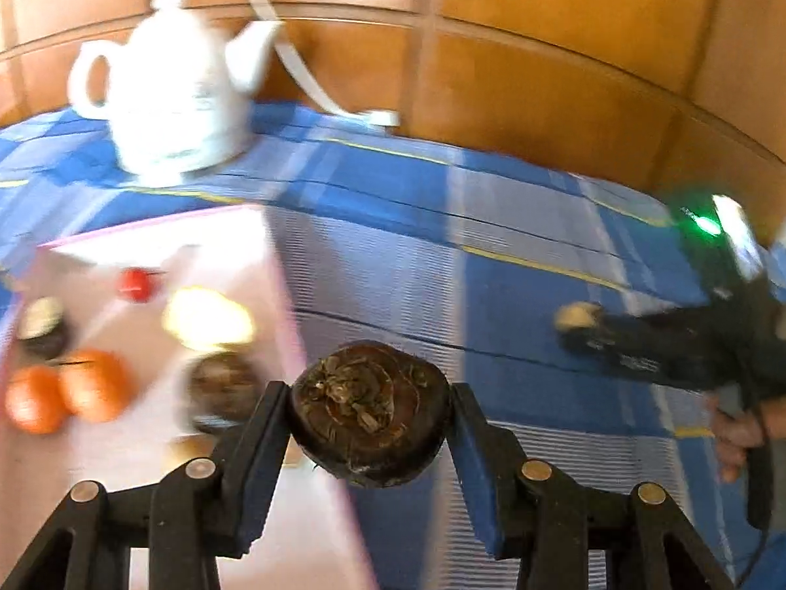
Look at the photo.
Assuming the dark fruit at (x=371, y=406) and the white ceramic electric kettle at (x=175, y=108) were identical in real size, which would cover more pixels, the white ceramic electric kettle or the dark fruit at (x=371, y=406)?
the dark fruit

If the gripper traveled in a straight line from the camera to each object, which trip would be longer, the dark fruit at (x=371, y=406) or the small red cherry tomato at (x=135, y=285)?
the small red cherry tomato

If the dark fruit at (x=371, y=406) and the white ceramic electric kettle were swept rightward together in the camera's view, which of the white ceramic electric kettle or the dark fruit at (x=371, y=406) would be at the back, liable to be bumped from behind?
the white ceramic electric kettle

If you packed items into a bag while scanning the picture left to right, would the small red cherry tomato at (x=135, y=285) go in after the dark fruit at (x=371, y=406)?
no

